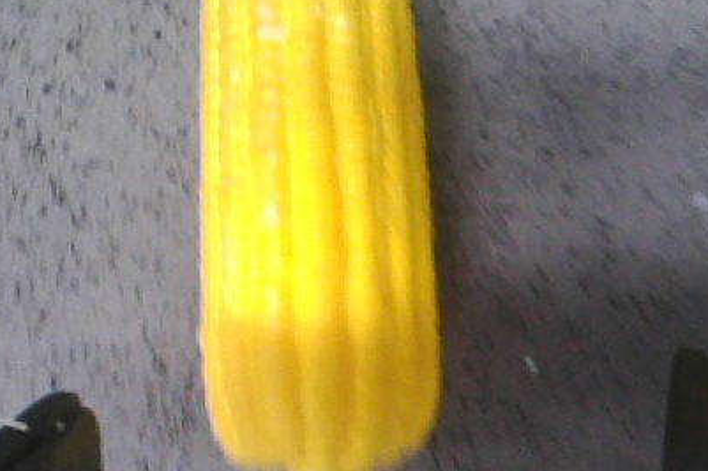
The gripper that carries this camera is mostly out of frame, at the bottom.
(1) How far must you still advance to be level with the corn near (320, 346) (cm)?
Solution: about 4.7 centimeters
(2) Must the end effector translate rightward to align with the corn?
Solution: no
